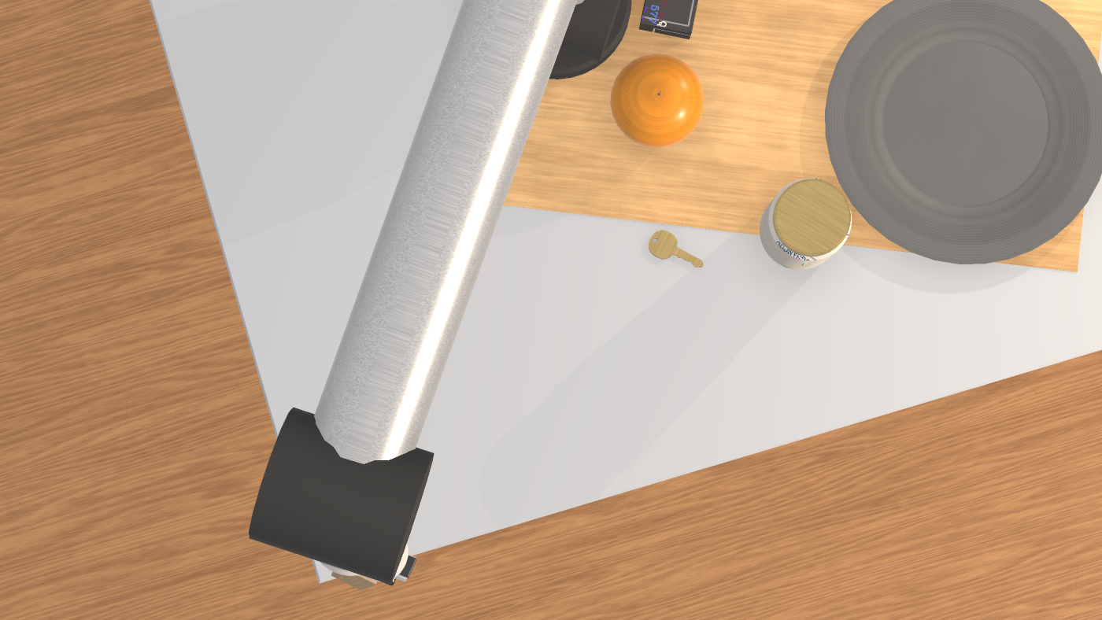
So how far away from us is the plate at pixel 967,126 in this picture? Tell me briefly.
Roughly 244 centimeters.
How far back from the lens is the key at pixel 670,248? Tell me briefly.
Close to 243 centimeters.
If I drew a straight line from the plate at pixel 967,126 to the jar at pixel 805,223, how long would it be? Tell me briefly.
22 centimeters
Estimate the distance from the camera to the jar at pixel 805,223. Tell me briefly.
232 centimeters from the camera.
